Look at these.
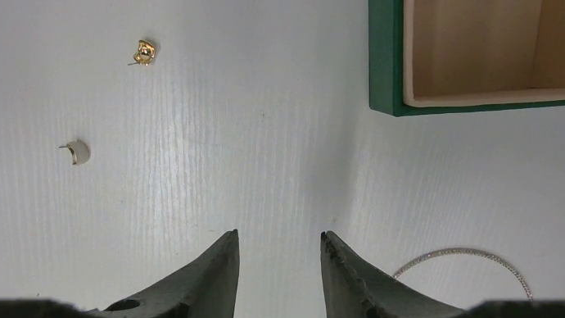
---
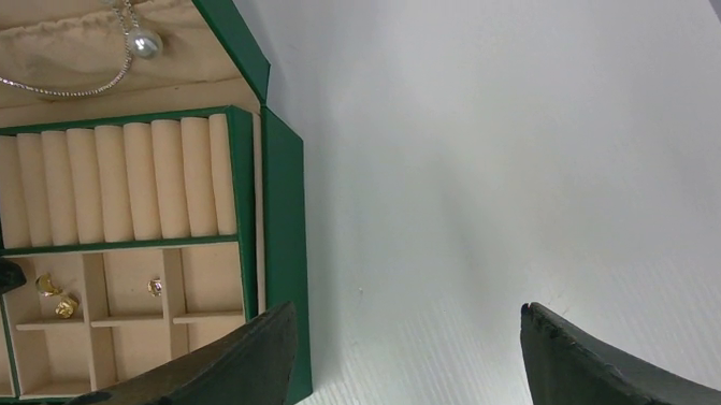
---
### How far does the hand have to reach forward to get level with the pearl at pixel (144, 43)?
About 145 mm.

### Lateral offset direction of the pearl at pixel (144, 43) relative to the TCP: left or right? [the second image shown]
Left.

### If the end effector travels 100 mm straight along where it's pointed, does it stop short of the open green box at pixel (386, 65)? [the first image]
No.

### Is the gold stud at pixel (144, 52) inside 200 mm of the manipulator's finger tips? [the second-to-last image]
Yes.

